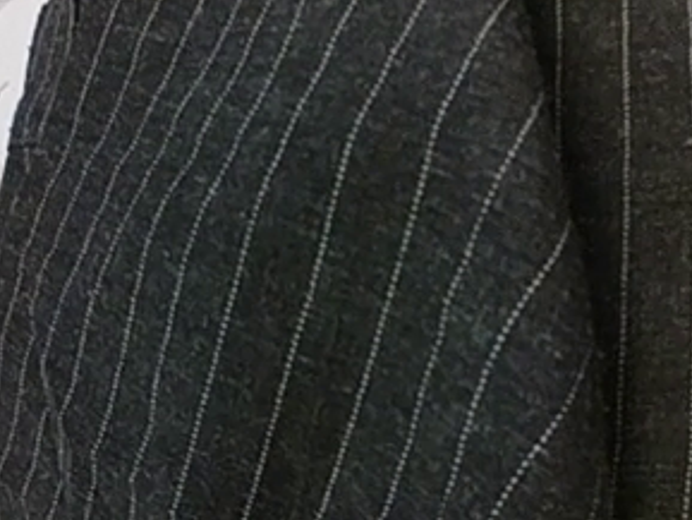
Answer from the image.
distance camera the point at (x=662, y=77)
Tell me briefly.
Around 12.7 centimeters.
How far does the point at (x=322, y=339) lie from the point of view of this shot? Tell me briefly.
Looks like 13.9 centimeters.
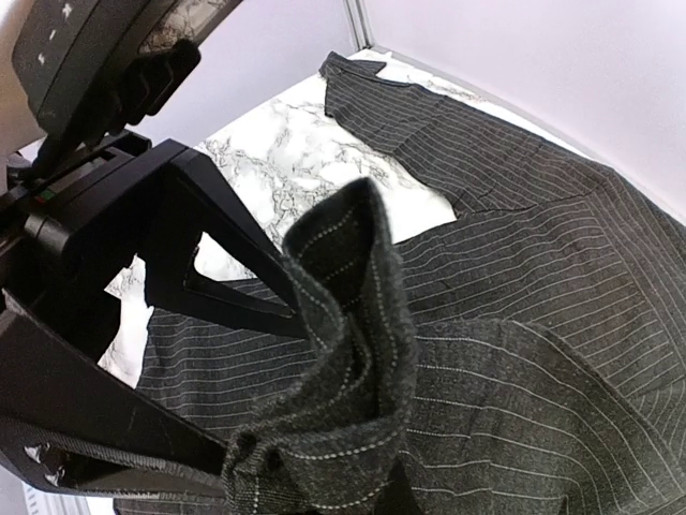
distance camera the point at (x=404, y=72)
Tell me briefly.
Around 55.7 centimeters.
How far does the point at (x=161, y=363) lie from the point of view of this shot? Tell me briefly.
Looks like 34.7 centimeters.
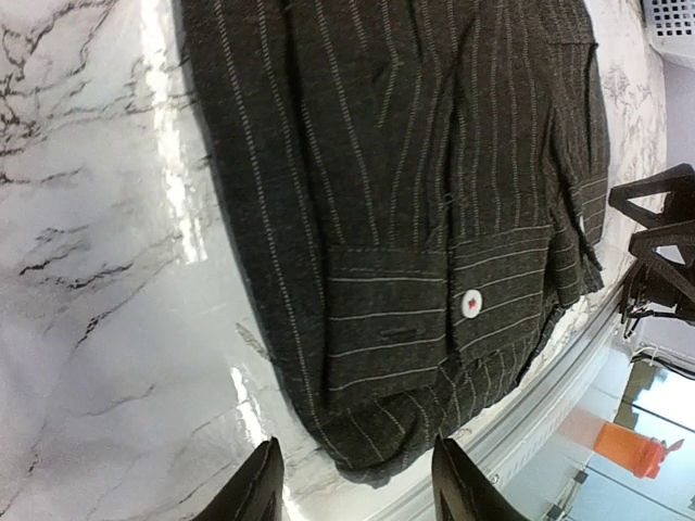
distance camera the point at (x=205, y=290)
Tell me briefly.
Around 9.1 centimeters.
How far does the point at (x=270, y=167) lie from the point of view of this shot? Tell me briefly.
Looks like 8.4 centimeters.
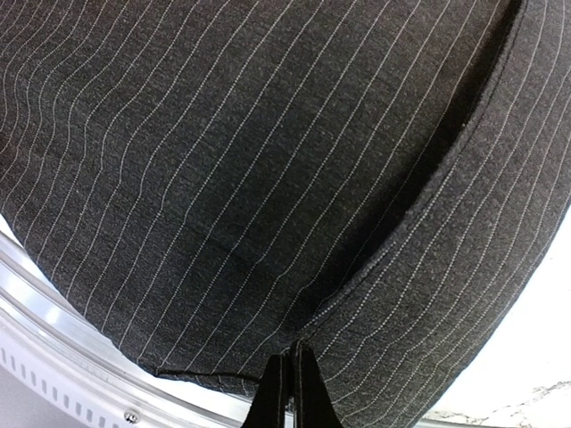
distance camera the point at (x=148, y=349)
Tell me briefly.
Around 13.4 centimeters.
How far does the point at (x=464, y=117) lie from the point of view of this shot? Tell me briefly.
Looks like 10.6 centimeters.
